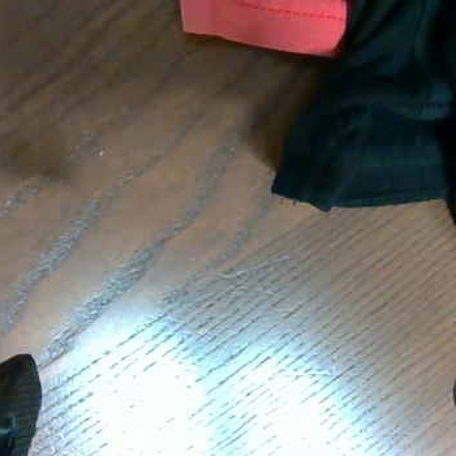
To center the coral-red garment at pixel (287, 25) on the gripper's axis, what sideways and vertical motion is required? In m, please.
right by 0.014 m, then up by 0.076 m
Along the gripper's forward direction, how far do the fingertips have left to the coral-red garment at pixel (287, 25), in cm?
8.5 cm
